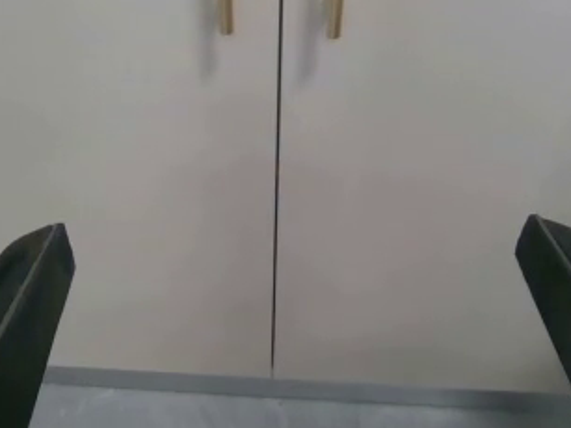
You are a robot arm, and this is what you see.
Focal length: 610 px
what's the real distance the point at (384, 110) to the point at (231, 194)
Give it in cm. 17.0
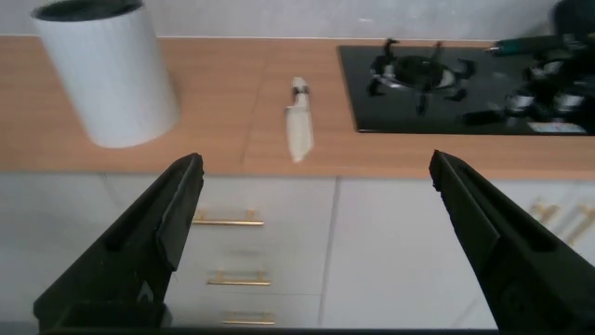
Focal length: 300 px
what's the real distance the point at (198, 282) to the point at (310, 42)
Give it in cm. 75.6
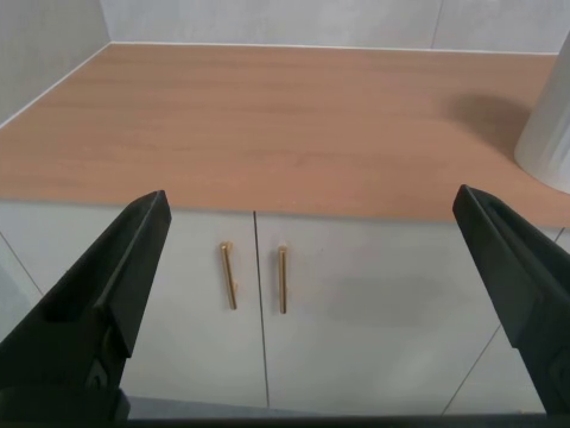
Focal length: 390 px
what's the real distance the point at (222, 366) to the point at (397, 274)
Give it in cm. 48.6
